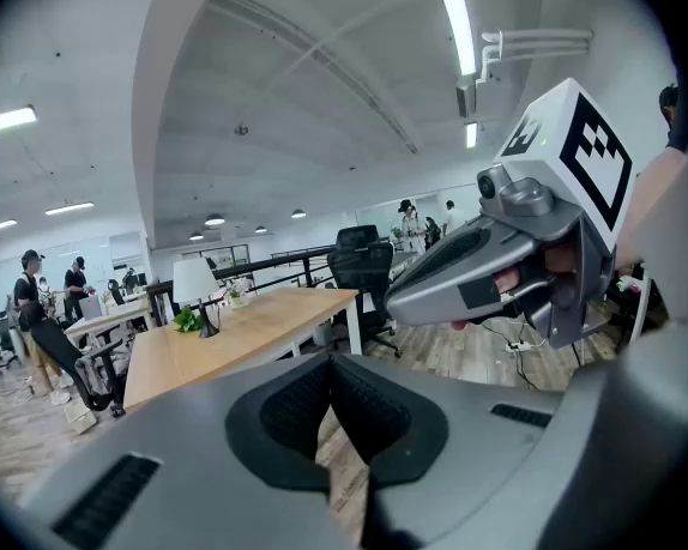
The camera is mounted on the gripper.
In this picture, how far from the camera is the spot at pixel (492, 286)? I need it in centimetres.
9.9 cm, roughly.
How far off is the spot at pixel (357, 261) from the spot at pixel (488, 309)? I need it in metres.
The distance is about 1.317 m.
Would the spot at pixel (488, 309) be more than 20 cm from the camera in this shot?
no
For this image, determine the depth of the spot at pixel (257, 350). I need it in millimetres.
Roughly 619 mm.
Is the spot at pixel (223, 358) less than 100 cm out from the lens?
yes
